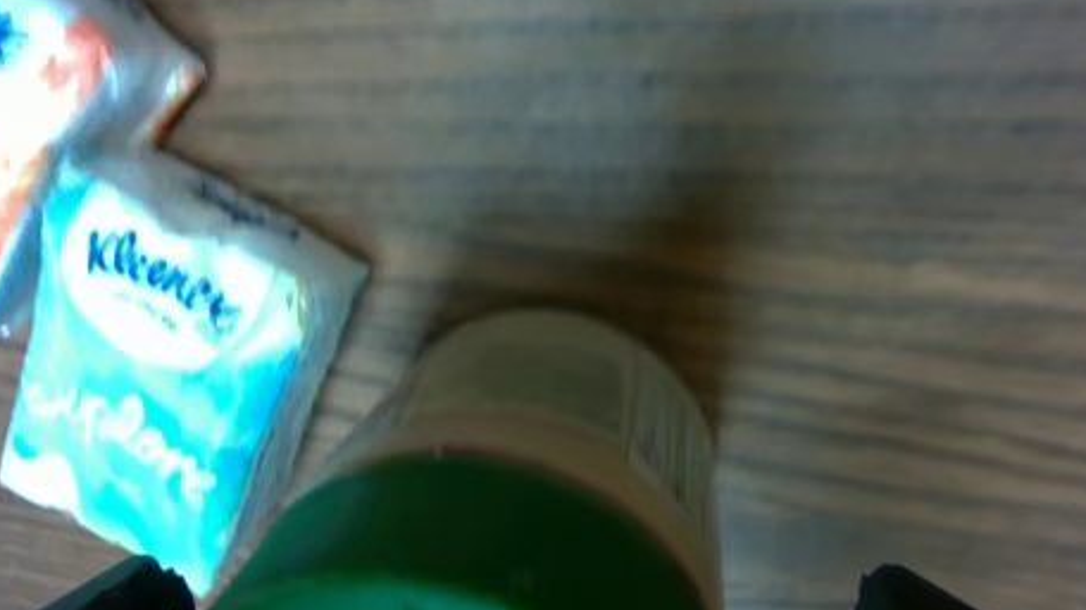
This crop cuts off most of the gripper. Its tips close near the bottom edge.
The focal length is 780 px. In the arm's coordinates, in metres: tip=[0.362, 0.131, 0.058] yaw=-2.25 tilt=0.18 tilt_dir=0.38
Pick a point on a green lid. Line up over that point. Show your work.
Green lid: at (496, 584)
Spot straight below the gripper: (534, 601)
Offset right in the picture ≈ 0.000 m
Offset up in the picture ≈ 0.016 m
Picture right, in the arm's axes = (cos(yaw), sin(yaw)) = (cos(-2.25), sin(-2.25)) = (-0.628, -0.778)
Picture up, in the arm's axes = (-sin(yaw), cos(yaw)) = (0.778, -0.628)
Move = offset right × picture right + offset up × picture up = 0.000 × (-0.628, -0.778) + 0.016 × (0.778, -0.628) = (0.012, -0.010) m
Target = tip + move = (0.362, 0.131) + (0.012, -0.010) = (0.374, 0.121) m
Distance to move = √(0.012² + (-0.010)²) = 0.016 m
Lined up already (within 0.02 m)? 0.016 < 0.02, so yes
